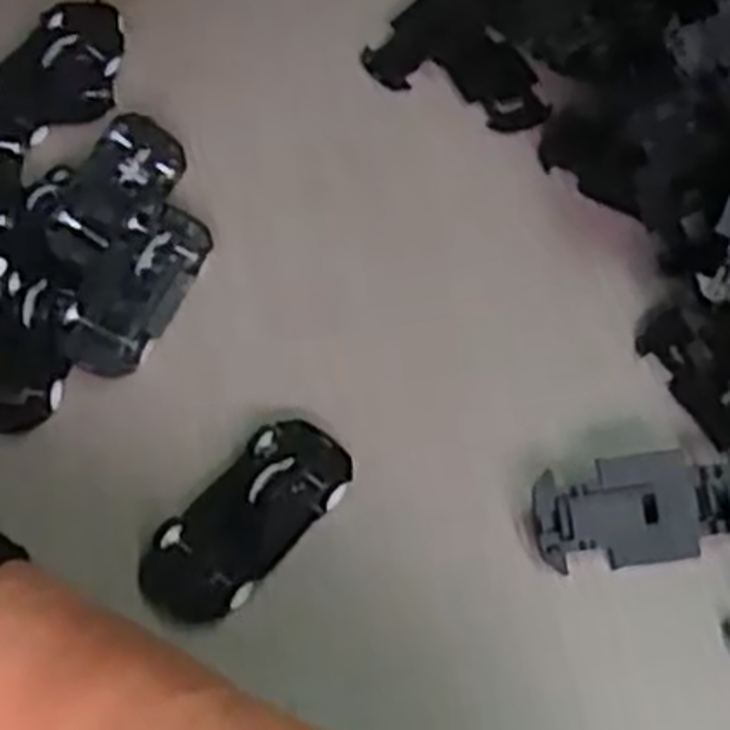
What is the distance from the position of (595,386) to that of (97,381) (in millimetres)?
152

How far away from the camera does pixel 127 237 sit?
14.69 inches

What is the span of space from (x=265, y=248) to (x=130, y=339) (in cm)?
5.9

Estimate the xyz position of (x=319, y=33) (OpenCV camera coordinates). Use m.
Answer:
(-0.018, -0.132, 0.453)

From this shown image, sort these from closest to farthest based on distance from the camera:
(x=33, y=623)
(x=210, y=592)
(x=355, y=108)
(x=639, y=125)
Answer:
(x=33, y=623)
(x=210, y=592)
(x=639, y=125)
(x=355, y=108)

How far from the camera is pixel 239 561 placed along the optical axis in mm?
324

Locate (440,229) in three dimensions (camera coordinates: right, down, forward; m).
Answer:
(0.026, -0.047, 0.398)

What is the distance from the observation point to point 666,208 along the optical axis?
1.226 feet

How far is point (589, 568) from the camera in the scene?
0.330 m

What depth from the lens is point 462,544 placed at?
0.336 m

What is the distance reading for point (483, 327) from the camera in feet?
1.228

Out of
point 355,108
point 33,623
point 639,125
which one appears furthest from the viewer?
point 355,108

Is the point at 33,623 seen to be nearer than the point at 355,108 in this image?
Yes

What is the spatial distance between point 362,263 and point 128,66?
0.122m

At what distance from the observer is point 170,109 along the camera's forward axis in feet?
1.402

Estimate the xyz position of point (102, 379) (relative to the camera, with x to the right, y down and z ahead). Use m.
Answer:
(-0.080, 0.004, 0.356)

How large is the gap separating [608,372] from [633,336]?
0.057ft

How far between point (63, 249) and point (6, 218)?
2.2cm

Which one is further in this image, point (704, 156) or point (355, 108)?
point (355, 108)

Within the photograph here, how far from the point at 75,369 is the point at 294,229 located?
9.0 centimetres

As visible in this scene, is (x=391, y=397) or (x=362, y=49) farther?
(x=362, y=49)

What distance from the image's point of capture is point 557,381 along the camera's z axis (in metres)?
0.362

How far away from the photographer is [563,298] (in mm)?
379
